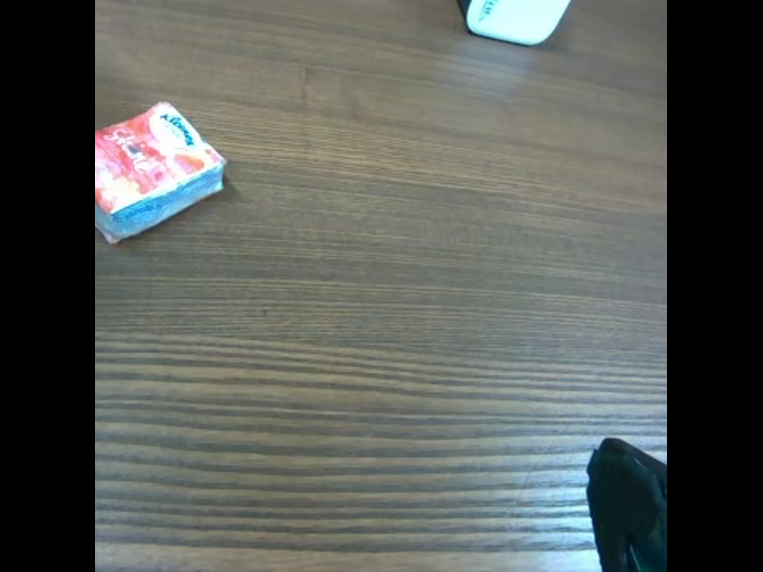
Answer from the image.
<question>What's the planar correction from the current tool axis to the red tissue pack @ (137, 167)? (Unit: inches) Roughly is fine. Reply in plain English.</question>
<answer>Relative to where the gripper currently aims, the red tissue pack @ (137, 167) lies 4 inches to the left and 1 inch up.</answer>
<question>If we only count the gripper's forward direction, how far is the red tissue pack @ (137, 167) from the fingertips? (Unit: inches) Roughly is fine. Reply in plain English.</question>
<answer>Moving straight along its axis, the tool tip reaches the level of the red tissue pack @ (137, 167) after 7 inches.</answer>
